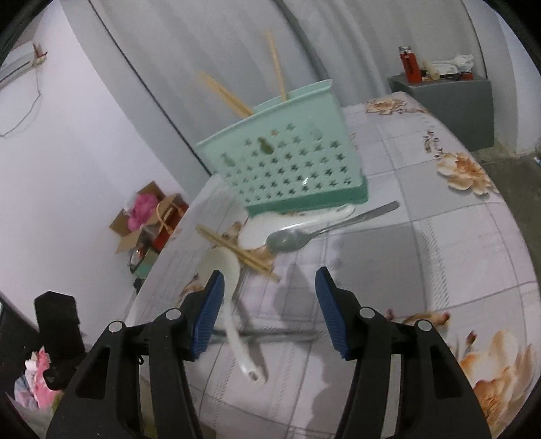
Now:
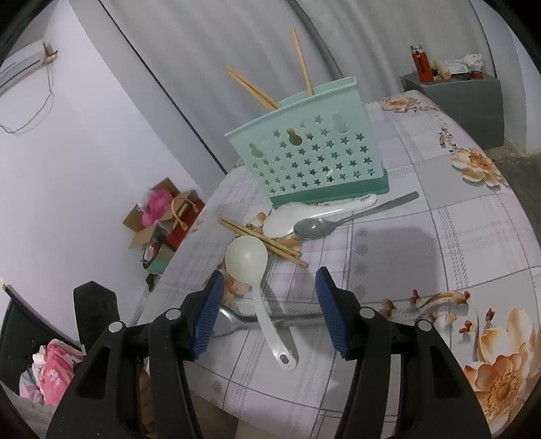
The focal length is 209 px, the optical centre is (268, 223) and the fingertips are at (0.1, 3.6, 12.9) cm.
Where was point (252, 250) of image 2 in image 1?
[224, 263]
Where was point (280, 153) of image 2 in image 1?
[253, 162]
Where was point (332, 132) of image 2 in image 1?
[306, 139]
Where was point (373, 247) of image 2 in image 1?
[348, 261]
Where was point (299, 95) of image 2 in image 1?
[274, 101]
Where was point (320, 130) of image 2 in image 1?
[292, 138]
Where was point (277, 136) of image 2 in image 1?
[249, 145]
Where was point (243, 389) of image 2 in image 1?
[216, 402]
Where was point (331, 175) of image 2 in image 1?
[306, 184]
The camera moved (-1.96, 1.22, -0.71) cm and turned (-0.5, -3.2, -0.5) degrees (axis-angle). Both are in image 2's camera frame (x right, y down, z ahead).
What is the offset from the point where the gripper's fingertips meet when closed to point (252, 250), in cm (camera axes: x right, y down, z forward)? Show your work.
Same point in image 1: (224, 263)
Lens distortion: too large to triangulate
Depth by eye ≈ 26.2 cm
Right of the camera = (x - centre x) × depth / focal length = (252 - 268) × 26.2 / 209 = -2.0 cm
Down from the camera = (y - centre y) × depth / focal length = (250 - 223) × 26.2 / 209 = 3.4 cm
From the fingertips = (right, down, depth) - fingertips = (-2.0, 3.4, 26.2) - (0.1, 3.6, 12.9) = (-2.1, -0.2, 13.3) cm
Would the fingertips close on that exact spot? no
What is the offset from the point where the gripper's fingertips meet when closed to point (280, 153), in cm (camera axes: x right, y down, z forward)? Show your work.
Same point in image 1: (253, 162)
Lens distortion: too large to triangulate
Depth by eye ≈ 25.3 cm
Right of the camera ≈ 1.6 cm
Down from the camera ≈ -8.8 cm
From the fingertips = (right, down, depth) - fingertips = (1.6, -8.8, 25.3) - (0.1, 3.6, 12.9) = (1.5, -12.4, 12.4) cm
Would the fingertips close on that exact spot? no
